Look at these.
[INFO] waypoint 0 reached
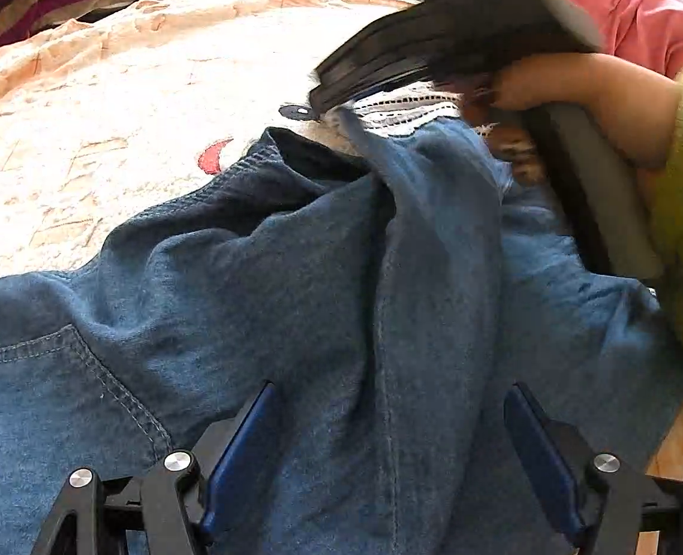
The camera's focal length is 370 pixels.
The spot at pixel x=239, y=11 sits 39.2 cm from the camera.
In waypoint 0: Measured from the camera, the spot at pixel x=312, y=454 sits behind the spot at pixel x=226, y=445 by 2.3 cm.
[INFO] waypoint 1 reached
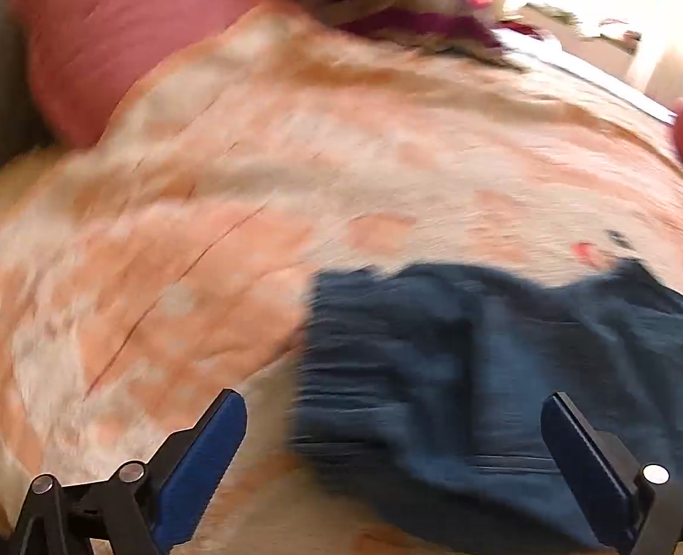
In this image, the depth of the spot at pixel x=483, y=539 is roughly 11.7 cm.
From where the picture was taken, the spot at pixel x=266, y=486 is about 14.1 cm away.
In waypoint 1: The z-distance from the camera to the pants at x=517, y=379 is 16.1 cm.
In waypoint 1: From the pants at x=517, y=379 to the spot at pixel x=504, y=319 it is 4.0 cm.
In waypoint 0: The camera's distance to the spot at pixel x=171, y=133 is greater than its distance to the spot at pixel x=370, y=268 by 9.3 cm.
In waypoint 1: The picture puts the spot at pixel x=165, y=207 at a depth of 26.4 cm.
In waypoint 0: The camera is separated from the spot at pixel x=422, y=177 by 16.7 cm.
